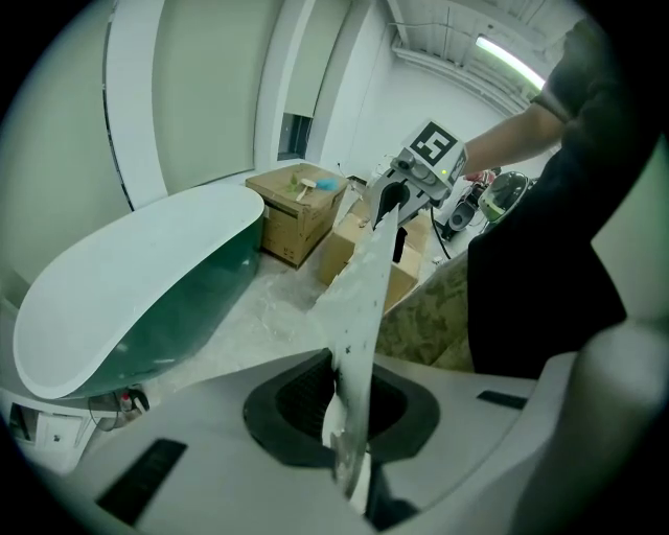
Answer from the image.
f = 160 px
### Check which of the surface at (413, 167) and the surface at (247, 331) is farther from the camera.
The surface at (247, 331) is the farther one.

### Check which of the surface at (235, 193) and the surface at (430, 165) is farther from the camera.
The surface at (235, 193) is the farther one.

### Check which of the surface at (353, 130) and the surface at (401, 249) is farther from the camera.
The surface at (353, 130) is the farther one.

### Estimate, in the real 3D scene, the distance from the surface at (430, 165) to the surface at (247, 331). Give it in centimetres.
~109.0 cm

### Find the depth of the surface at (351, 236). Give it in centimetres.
The surface at (351, 236) sits about 95.2 cm away.

